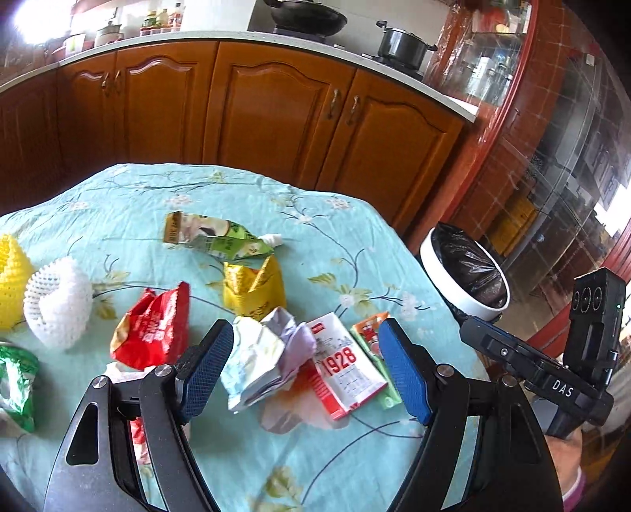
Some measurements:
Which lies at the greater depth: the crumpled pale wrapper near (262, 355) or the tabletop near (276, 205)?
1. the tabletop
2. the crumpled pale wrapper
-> 1
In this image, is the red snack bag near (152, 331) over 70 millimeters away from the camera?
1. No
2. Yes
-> 2
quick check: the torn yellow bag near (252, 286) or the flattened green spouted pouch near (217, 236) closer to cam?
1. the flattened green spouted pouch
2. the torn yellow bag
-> 2
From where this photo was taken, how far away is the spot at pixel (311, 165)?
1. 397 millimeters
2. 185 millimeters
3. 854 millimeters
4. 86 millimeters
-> 3
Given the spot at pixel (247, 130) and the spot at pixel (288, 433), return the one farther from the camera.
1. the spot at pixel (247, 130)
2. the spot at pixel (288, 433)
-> 1
